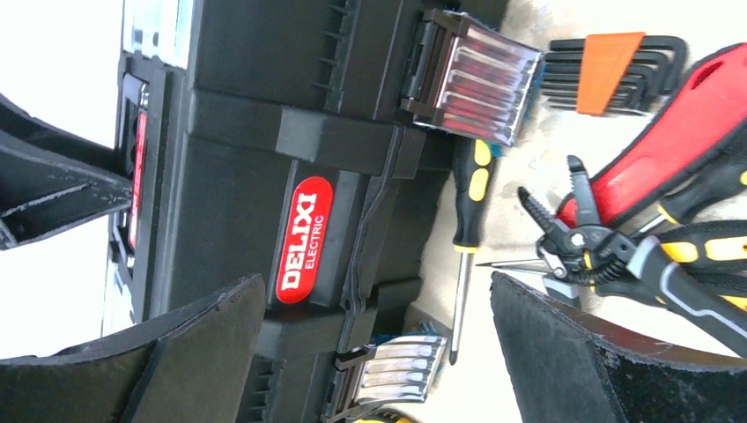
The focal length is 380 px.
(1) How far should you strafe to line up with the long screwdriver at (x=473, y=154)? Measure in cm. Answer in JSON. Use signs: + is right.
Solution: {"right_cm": 6.7}
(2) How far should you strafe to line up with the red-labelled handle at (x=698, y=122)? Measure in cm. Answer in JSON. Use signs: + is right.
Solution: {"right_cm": 15.9}
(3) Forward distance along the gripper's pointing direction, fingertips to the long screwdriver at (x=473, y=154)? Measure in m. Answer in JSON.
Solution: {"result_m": 0.133}
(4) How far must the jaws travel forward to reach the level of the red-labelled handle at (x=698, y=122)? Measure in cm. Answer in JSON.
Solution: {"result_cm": 7.8}
